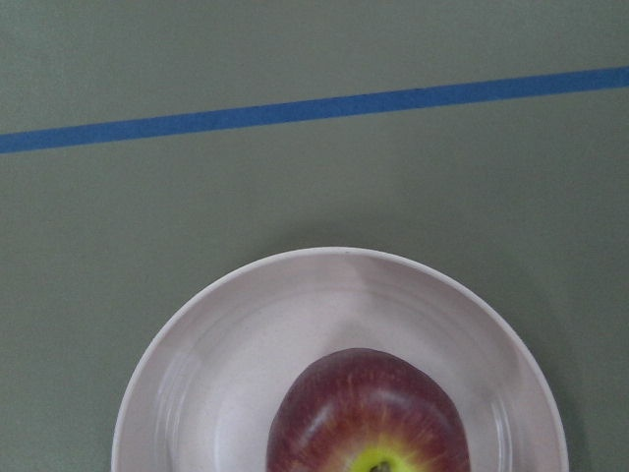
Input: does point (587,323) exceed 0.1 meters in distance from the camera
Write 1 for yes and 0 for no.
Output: 1
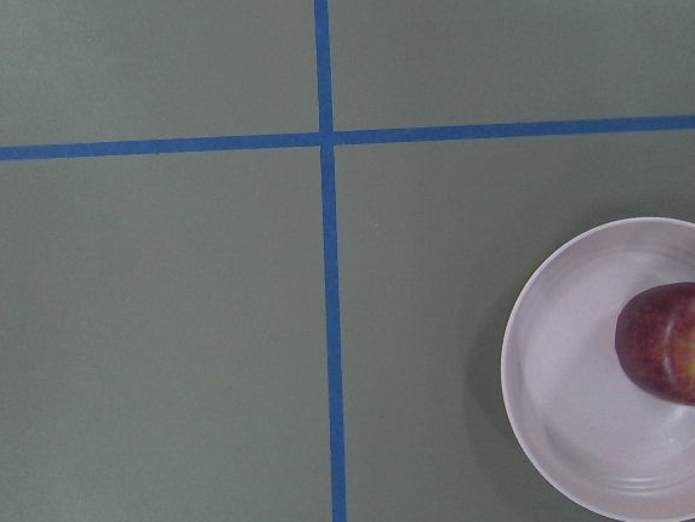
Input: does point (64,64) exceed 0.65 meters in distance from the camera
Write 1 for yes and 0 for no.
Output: 0
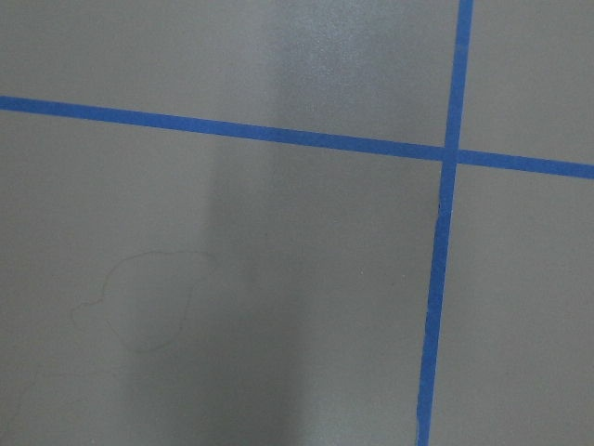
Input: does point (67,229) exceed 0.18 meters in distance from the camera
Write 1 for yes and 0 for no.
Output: 1
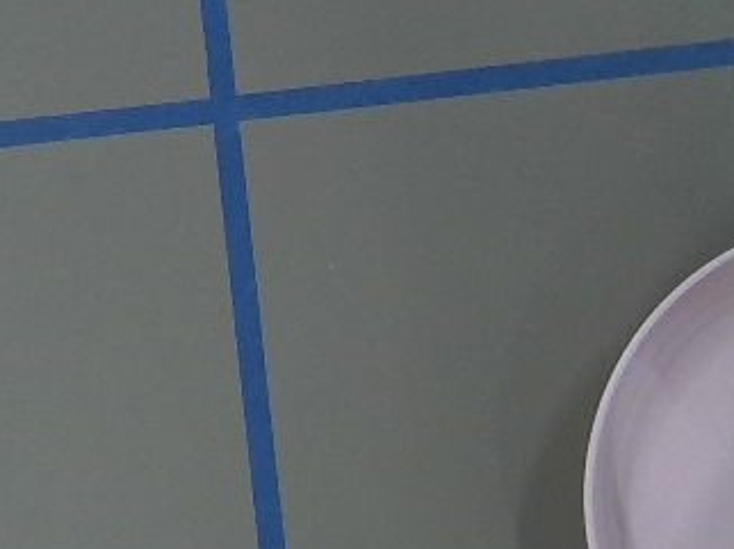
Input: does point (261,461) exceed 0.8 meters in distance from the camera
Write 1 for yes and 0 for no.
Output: 0
